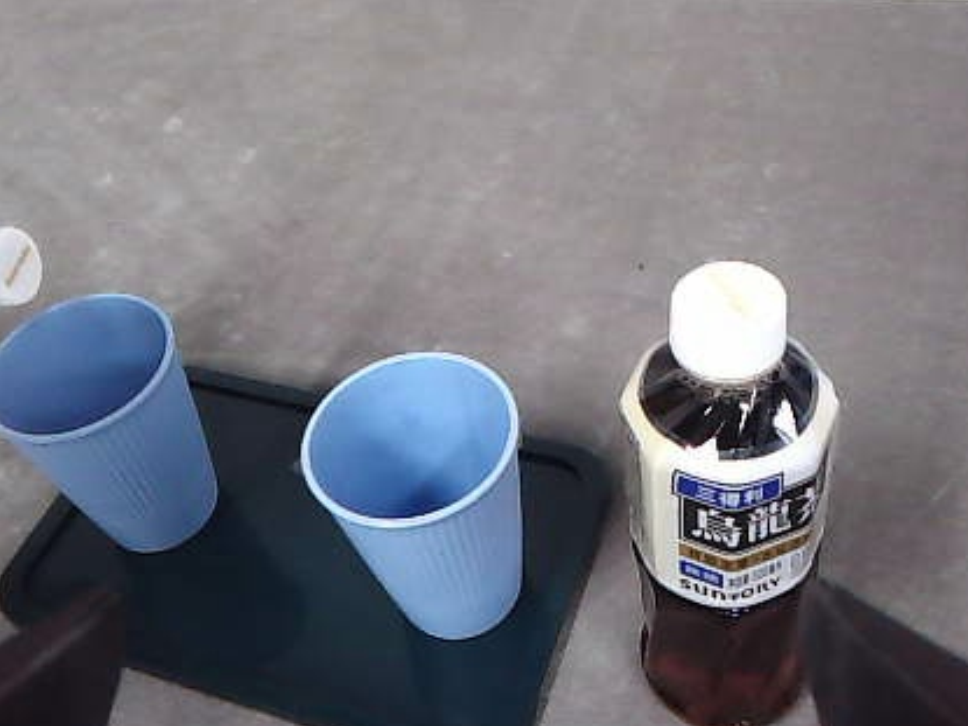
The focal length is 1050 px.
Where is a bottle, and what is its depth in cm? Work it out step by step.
Location: (726, 405)
Edge pixels: (630, 497), (824, 497)
Size in the image = 824 - 630 = 194 px
Actual size ~ 5.6 cm
Depth = focal length * actual size / size in the image = 1050 * 5.6 / 194 = 30.3 cm
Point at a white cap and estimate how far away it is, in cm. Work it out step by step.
Location: (731, 299)
Edge pixels: (727, 262), (727, 381)
Size in the image = 381 - 262 = 119 px
Actual size ~ 3.2 cm
Depth = focal length * actual size / size in the image = 1050 * 3.2 / 119 = 28.2 cm
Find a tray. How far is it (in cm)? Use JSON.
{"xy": [264, 615], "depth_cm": 47.0}
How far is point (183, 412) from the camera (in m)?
0.461
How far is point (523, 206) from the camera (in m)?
0.636
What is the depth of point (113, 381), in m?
0.486
